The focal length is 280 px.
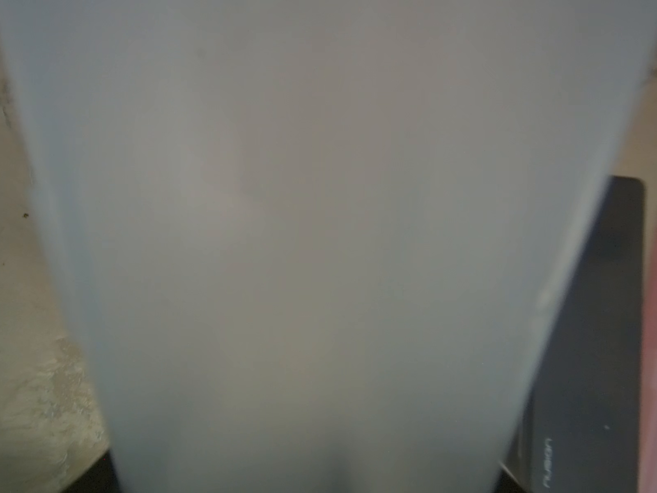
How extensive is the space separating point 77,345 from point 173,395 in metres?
0.077

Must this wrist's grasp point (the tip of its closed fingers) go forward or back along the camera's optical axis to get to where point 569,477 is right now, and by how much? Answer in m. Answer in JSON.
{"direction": "forward", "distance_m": 0.096}

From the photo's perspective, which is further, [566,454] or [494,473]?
[566,454]

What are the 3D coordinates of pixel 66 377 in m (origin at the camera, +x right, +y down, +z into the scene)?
(-0.187, 0.088, 0.178)

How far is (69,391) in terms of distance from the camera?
17.8 centimetres

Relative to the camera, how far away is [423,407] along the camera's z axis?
213mm

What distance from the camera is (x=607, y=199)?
22.8 cm

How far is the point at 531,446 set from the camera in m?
0.193

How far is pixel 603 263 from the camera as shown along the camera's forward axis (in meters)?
0.215

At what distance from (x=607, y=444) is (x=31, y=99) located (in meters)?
0.456

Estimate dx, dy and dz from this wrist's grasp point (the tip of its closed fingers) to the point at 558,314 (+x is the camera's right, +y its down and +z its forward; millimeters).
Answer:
(168, -4, 115)

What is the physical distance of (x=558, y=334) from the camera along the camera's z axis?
0.684 ft

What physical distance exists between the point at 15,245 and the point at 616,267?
42.7 cm

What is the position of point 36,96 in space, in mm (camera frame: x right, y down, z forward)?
(-222, -107, 183)

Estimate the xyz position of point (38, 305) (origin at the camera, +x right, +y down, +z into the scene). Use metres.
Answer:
(-0.210, 0.040, 0.178)

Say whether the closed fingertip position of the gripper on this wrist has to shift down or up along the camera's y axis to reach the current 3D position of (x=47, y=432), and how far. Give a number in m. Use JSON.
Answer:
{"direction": "down", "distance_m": 0.075}

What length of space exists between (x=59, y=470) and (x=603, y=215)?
425mm

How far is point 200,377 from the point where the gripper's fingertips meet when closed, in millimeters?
135

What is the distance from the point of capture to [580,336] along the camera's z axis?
20.7 centimetres

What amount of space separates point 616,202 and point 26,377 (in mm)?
442

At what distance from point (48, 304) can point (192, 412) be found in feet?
0.616

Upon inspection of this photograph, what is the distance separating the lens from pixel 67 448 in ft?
0.580

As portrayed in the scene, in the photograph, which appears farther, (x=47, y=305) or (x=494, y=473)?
(x=47, y=305)

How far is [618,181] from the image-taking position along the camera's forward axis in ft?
0.755

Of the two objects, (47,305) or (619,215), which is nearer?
(47,305)
